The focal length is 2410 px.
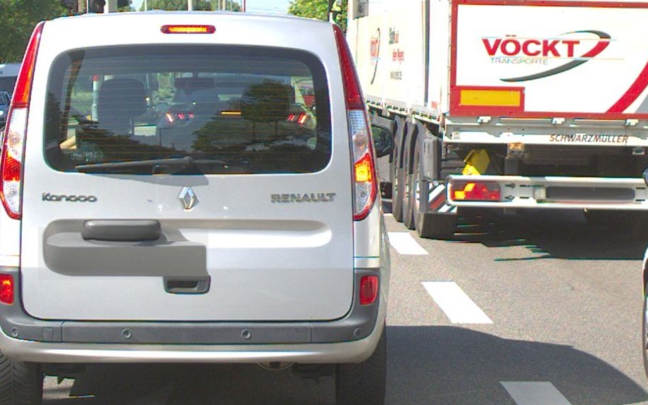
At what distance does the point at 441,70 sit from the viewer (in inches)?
880

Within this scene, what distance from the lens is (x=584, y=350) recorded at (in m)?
13.5

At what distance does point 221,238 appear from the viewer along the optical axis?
9.98 metres

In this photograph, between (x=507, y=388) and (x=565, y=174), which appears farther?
(x=565, y=174)

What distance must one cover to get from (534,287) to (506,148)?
425 centimetres

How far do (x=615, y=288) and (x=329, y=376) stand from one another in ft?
24.5

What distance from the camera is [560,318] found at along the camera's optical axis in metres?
15.3

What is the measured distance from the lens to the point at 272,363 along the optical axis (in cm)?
993

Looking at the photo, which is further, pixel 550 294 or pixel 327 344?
pixel 550 294

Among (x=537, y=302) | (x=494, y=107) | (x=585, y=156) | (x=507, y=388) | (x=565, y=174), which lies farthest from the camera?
(x=565, y=174)

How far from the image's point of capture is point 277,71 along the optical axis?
39.6 ft

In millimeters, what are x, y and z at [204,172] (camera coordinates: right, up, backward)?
(-491, 123, -9913)

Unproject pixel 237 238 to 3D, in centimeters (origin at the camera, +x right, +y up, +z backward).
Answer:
(-36, -15, -1000)

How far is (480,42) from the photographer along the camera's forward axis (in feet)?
65.3

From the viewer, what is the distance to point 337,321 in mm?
10019

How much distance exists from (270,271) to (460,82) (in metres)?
10.0

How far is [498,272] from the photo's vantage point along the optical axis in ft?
62.0

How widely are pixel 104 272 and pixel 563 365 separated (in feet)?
11.9

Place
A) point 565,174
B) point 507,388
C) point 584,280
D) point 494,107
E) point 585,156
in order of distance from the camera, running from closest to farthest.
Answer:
point 507,388 → point 584,280 → point 494,107 → point 585,156 → point 565,174

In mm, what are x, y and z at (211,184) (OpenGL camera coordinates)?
(-461, 71, -9902)

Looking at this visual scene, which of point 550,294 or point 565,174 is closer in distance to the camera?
point 550,294

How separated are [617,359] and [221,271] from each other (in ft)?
12.5

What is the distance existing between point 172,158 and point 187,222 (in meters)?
0.38
